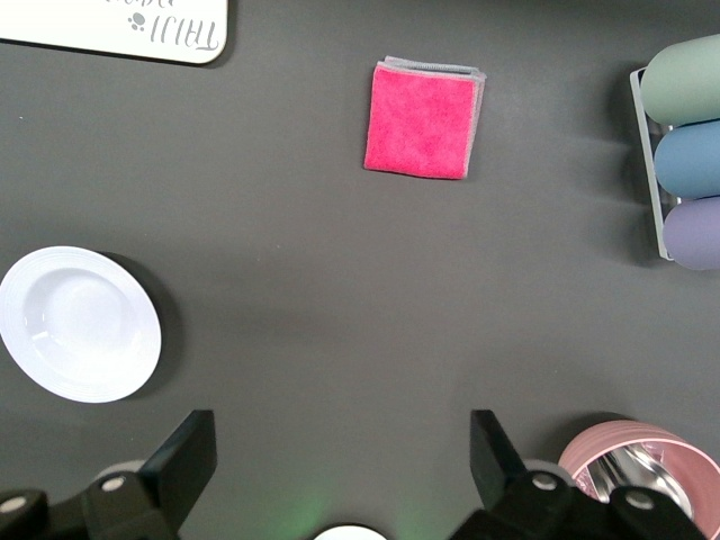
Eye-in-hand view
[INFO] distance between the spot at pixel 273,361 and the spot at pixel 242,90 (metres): 0.349
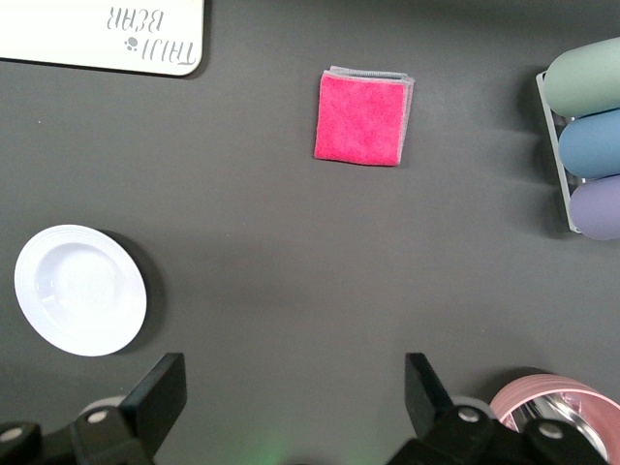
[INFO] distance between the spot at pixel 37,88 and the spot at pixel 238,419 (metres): 0.622
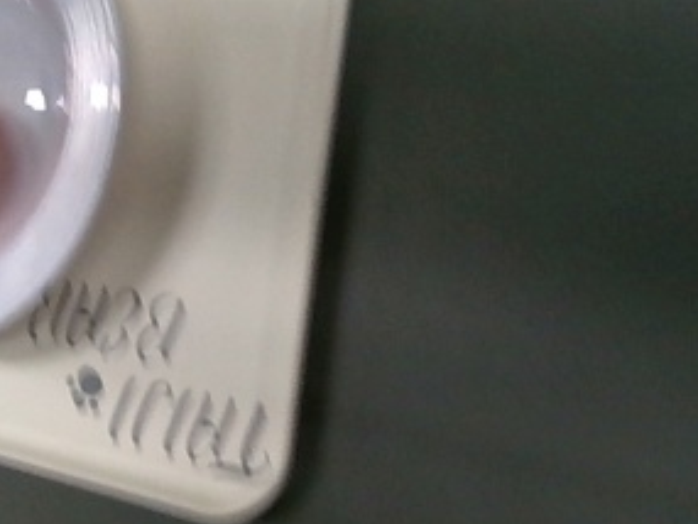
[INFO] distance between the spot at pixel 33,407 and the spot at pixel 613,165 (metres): 0.276
